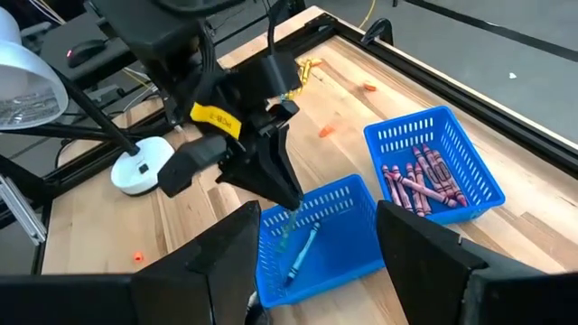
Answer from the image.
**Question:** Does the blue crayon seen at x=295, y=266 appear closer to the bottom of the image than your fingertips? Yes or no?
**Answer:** Yes.

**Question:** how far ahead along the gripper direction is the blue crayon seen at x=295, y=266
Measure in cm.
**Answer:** Approximately 20.1cm.

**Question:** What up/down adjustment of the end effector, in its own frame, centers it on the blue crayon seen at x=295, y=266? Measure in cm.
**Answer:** Down 19.7cm.

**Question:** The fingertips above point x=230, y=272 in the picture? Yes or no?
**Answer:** Yes.

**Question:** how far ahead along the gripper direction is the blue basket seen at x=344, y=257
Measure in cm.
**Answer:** Approximately 20.0cm.

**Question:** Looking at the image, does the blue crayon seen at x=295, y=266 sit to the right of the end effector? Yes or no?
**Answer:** No.

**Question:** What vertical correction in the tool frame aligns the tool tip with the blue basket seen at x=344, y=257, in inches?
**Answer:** Down 7.2in.

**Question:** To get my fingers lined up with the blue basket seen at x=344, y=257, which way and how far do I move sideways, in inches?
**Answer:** Right 2.0in.

